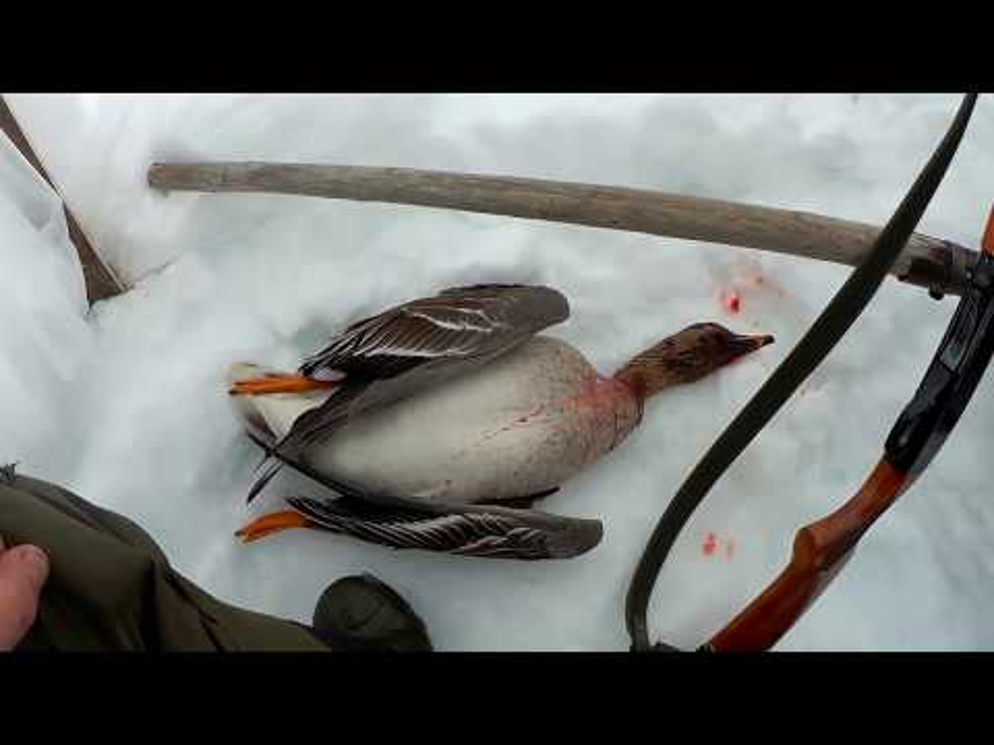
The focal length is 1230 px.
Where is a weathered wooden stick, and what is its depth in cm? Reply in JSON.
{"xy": [591, 212], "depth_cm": 133.7}
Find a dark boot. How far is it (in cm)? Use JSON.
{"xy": [369, 617], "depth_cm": 141.0}
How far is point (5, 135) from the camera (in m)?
1.500
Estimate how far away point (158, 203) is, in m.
1.588
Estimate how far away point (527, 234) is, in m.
1.570
